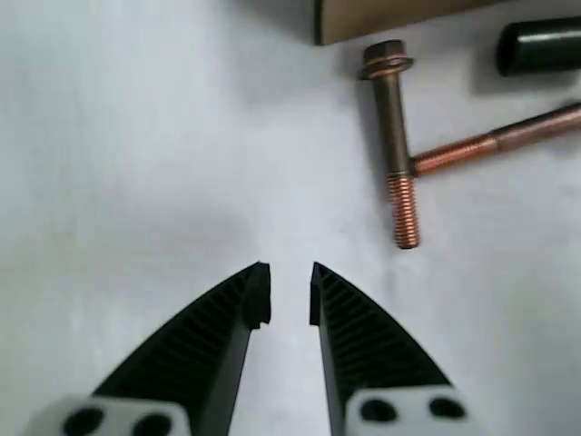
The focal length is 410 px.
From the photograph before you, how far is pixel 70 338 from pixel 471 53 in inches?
7.71

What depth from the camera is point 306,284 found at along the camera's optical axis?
16.2 centimetres

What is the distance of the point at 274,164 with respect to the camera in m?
0.162

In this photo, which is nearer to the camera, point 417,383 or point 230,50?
point 417,383

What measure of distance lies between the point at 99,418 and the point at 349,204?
0.365 ft

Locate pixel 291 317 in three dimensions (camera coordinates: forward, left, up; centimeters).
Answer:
(16.3, 0.0, -4.0)

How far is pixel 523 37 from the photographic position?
139mm

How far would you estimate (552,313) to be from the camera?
0.155 m

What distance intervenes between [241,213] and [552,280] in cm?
12.1

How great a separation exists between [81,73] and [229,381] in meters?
0.140

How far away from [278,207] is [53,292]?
0.330ft

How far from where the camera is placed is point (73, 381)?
0.172 metres

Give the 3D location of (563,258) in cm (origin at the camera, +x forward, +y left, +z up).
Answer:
(15.4, -10.2, -1.5)

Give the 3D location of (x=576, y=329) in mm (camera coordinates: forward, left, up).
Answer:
(154, -107, -42)

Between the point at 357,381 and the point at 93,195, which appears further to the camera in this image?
the point at 93,195

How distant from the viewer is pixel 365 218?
159 millimetres

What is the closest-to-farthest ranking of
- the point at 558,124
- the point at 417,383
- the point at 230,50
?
the point at 417,383 < the point at 558,124 < the point at 230,50

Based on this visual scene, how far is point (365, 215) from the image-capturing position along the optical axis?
0.523ft

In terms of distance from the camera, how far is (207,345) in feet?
0.315

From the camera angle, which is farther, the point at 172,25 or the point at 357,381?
the point at 172,25

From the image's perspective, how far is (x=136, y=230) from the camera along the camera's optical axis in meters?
0.167

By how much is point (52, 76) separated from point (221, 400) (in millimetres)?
151

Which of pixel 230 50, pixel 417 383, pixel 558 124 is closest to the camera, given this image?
pixel 417 383
